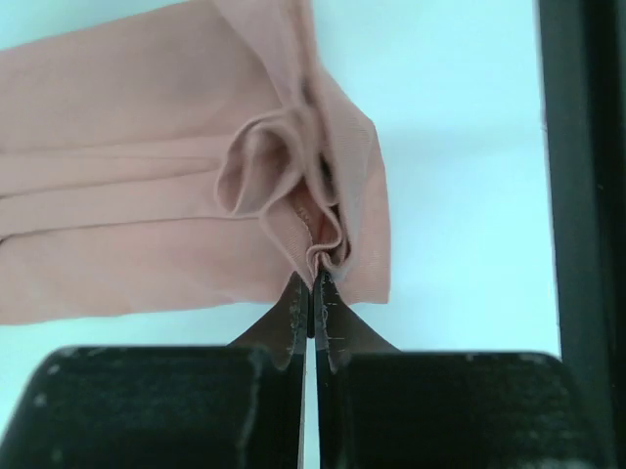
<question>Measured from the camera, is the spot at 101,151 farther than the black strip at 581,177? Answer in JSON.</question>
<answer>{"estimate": true}</answer>
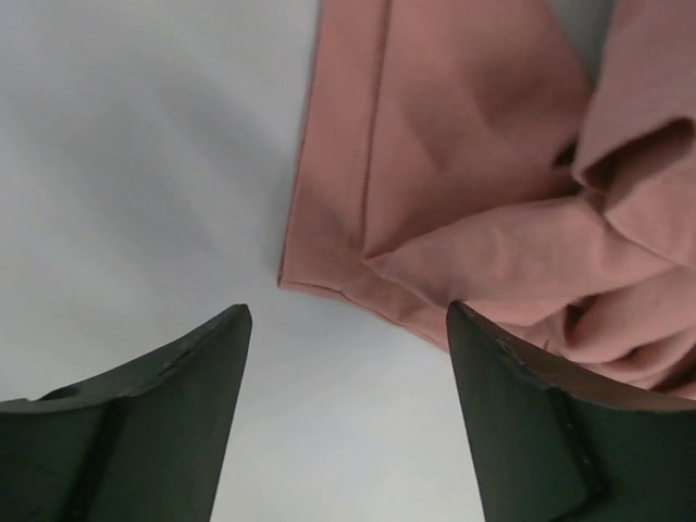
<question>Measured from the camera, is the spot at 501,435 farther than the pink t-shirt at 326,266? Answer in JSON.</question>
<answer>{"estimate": false}</answer>
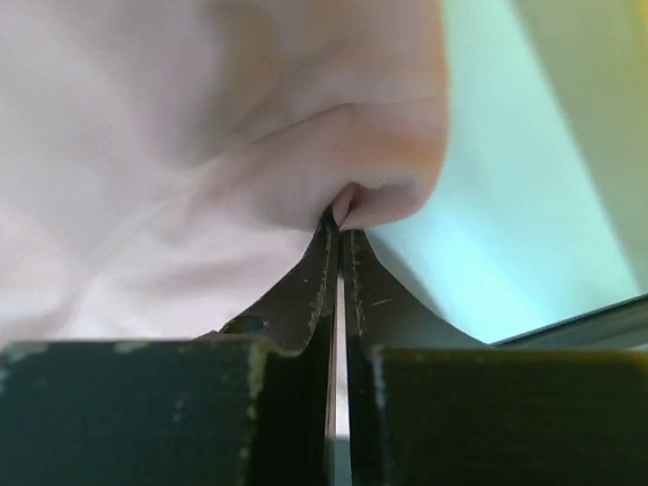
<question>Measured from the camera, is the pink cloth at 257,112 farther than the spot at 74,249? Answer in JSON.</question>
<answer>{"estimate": false}</answer>
